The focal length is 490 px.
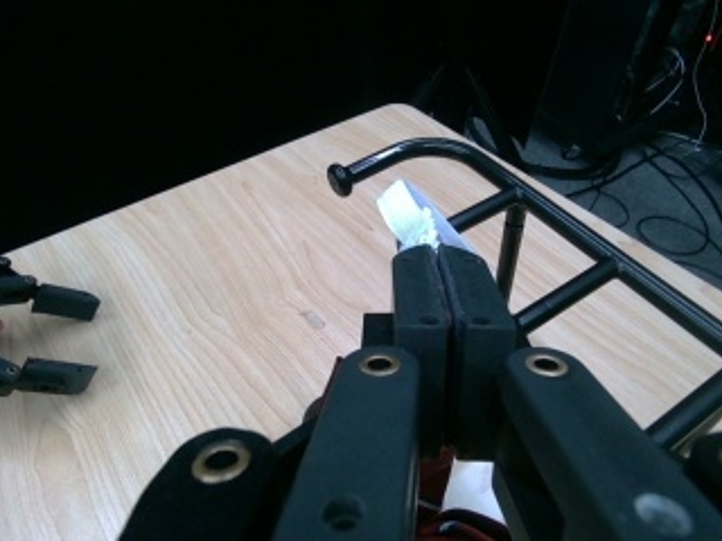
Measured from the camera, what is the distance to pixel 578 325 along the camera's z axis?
1.183 ft

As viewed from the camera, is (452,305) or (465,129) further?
(465,129)

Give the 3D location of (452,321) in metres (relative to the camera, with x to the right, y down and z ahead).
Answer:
(0.016, 0.009, 0.085)

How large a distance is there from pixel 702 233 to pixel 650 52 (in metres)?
0.560

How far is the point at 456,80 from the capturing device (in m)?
1.411

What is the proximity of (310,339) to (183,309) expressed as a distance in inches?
4.22

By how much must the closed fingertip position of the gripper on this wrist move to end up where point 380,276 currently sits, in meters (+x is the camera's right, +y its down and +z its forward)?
(0.000, -0.002, 0.296)

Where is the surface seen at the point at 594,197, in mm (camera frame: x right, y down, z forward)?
(710, -223, 1443)

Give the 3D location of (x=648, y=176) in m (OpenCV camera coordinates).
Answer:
(0.915, -0.298, 1.495)

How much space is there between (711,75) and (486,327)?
1855 millimetres

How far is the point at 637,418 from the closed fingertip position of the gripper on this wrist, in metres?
0.271

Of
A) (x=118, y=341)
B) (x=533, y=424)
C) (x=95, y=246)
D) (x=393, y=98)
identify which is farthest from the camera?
(x=393, y=98)

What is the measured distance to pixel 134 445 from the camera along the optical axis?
0.320 meters

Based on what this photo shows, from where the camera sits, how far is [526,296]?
0.383 metres

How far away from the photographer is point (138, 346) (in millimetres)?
374

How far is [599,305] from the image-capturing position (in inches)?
14.68

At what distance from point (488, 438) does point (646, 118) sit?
69.65 inches

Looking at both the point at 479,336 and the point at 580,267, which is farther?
the point at 580,267

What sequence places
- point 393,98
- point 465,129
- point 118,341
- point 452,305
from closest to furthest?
point 452,305 → point 118,341 → point 393,98 → point 465,129

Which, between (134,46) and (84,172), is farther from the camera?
(84,172)

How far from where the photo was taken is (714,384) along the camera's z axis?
11.7cm

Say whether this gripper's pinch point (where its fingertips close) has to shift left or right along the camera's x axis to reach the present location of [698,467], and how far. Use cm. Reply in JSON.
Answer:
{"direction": "right", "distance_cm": 2.2}

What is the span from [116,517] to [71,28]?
2.806 feet

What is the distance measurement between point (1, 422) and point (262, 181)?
291 millimetres

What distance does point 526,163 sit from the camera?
1550mm

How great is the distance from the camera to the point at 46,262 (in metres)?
0.443

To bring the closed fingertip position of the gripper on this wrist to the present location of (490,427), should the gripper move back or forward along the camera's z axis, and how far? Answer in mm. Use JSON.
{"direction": "back", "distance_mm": 31}
